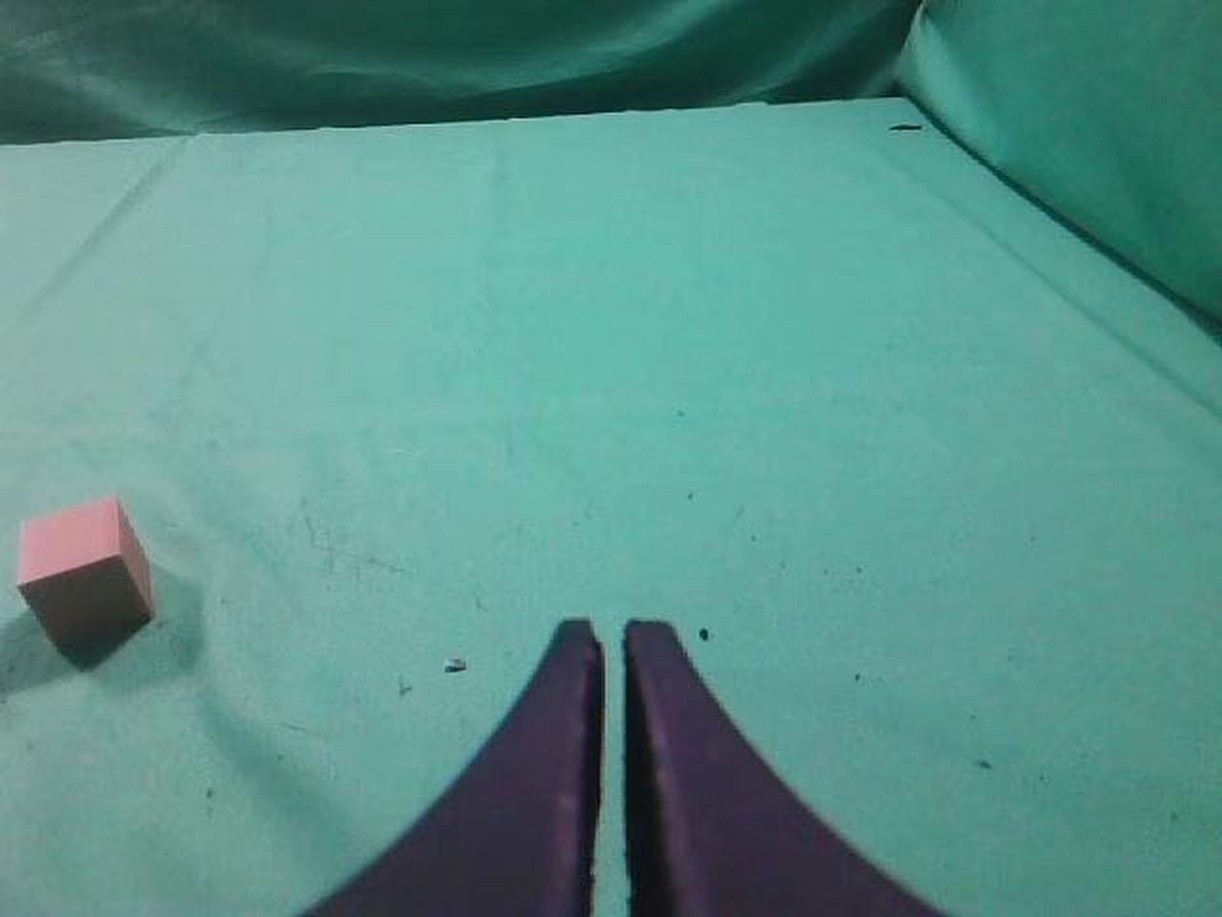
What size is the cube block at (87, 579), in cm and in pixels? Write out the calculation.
True span ~ 4.8 cm
Endpoints: (54, 513), (119, 643)
Span in the image = sqrt((119 - 54)**2 + (643 - 513)**2) = 145 px
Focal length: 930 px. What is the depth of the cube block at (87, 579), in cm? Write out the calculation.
Depth = focal length * true span / span in the image = 930 * 4.8 / 145 = 30.8 cm
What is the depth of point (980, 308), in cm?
44.8
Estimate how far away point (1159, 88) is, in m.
0.441
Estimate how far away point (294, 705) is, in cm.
28.2
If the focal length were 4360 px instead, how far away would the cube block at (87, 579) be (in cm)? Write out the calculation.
Depth = focal length * true span / span in the image = 4360 * 4.8 / 145 = 144.3 cm
